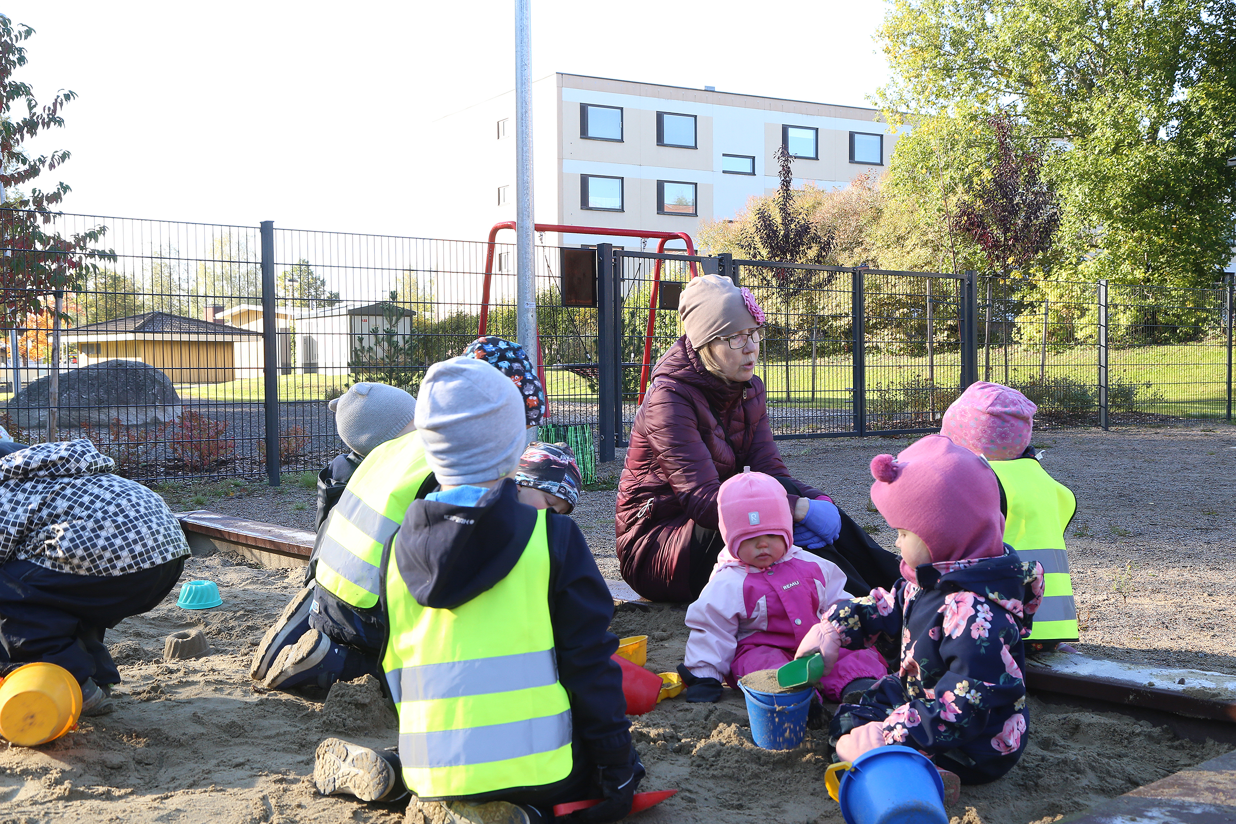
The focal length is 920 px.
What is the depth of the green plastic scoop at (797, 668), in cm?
252.7
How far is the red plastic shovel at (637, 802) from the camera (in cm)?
215.0
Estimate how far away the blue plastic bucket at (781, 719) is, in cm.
255.1
